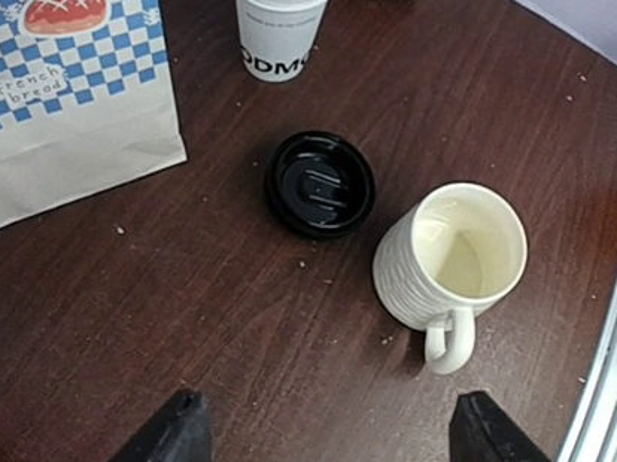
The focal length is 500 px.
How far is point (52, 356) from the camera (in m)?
0.32
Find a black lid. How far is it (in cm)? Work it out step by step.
Location: (318, 187)
Opposite edges: (266, 184), (374, 184)
Size in pixels = 374 - 266 = 108 px
Physical size ~ 9.0 cm
Distance = focal length * physical size / size in pixels = 500 * 9.0 / 108 = 41.7 cm
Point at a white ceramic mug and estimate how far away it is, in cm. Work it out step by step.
Location: (453, 255)
Opposite edges: (401, 323), (513, 210)
Size in pixels = sqrt((513 - 401)**2 + (323 - 210)**2) = 159 px
Physical size ~ 12.2 cm
Distance = focal length * physical size / size in pixels = 500 * 12.2 / 159 = 38.4 cm
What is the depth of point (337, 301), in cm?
38.5
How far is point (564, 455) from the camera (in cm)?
34.2
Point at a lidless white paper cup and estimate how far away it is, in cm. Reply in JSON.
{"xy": [277, 35], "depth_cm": 41.2}
